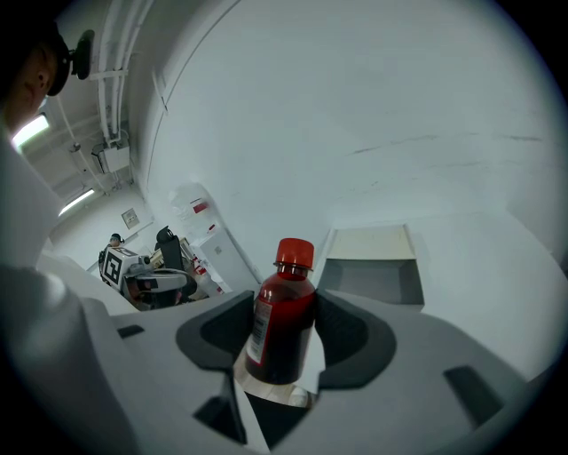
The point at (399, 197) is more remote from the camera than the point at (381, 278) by 0.120m.
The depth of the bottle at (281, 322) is 0.090m.
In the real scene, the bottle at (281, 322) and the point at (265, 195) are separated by 0.699m, point to point.
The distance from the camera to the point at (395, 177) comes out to 0.392m.
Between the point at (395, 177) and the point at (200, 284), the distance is 1.738m.
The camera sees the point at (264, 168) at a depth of 0.653m.
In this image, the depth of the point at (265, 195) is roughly 0.734m.
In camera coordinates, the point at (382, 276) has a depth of 0.300m.
